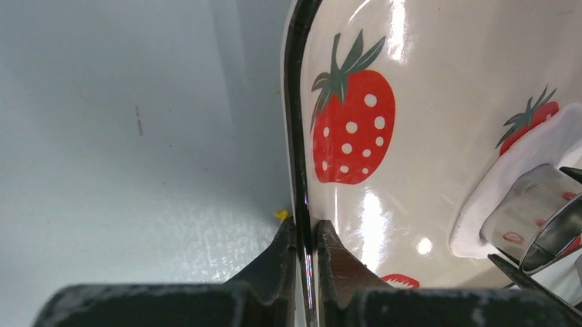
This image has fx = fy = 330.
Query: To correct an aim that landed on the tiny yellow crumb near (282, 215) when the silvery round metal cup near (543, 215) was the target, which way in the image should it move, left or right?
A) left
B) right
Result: B
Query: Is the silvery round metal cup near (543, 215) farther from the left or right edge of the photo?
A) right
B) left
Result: B
